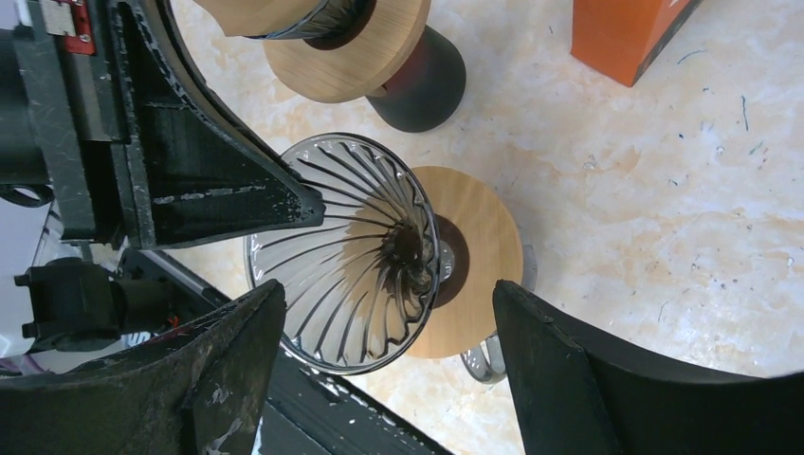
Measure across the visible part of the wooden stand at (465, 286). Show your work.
Actual size ~ 10.5 cm
Edge pixels: (463, 351), (469, 176)
Apparent size = sqrt((469 - 463)**2 + (351 - 176)**2) = 175 px
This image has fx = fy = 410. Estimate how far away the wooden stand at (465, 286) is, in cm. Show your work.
Depth = focal length * actual size / apparent size = 410 * 10.5 / 175 = 24.6 cm
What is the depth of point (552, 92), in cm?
33.4
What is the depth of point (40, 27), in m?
0.12
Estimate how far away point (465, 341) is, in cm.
24.3
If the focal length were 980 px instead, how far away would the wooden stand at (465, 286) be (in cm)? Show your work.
Depth = focal length * actual size / apparent size = 980 * 10.5 / 175 = 58.8 cm
